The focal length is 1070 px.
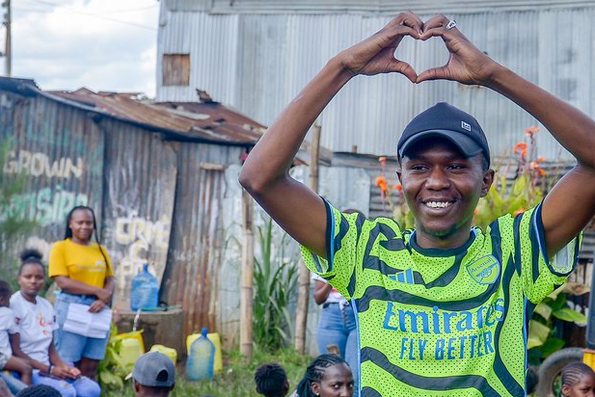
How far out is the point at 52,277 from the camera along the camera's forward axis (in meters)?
8.49

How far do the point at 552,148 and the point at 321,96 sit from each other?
15.1 metres

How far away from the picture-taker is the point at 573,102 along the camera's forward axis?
17377 mm

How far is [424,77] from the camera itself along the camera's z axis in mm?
2524

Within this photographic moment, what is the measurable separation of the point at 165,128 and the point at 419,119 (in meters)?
10.7

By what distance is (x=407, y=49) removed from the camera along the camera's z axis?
18.4 m

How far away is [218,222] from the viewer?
1314 centimetres

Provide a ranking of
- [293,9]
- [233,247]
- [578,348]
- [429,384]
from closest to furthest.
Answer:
[429,384] < [578,348] < [233,247] < [293,9]

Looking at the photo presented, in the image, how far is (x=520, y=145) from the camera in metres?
10.1

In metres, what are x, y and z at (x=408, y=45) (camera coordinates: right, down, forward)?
(1.92, -2.64, 18.66)

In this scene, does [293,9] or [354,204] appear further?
[293,9]

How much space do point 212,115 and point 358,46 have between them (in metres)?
13.9

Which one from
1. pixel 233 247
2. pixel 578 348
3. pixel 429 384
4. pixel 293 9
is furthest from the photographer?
pixel 293 9

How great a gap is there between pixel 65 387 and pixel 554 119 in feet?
18.6

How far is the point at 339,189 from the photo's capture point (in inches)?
557

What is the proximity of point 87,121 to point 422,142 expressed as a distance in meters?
11.7

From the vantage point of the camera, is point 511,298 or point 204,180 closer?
point 511,298

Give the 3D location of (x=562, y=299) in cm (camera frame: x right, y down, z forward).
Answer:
(264, 100, 1061)

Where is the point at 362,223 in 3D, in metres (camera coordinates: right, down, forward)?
(0.16, 0.06, 2.64)

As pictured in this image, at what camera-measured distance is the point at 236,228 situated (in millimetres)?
13113

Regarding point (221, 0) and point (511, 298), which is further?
point (221, 0)

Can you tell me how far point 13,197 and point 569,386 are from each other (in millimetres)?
8768

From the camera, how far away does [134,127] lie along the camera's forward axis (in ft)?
44.4
